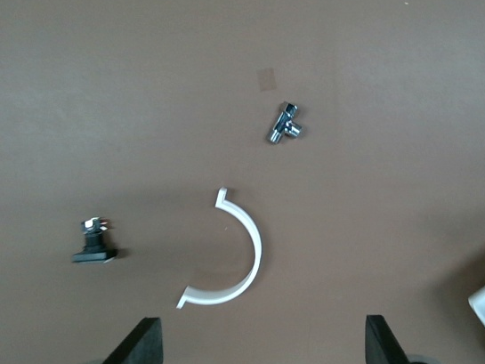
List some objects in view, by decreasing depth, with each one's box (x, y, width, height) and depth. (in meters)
1. white curved plastic piece: [177, 188, 85, 121]; 0.524 m
2. black plastic part: [72, 231, 45, 32]; 0.503 m

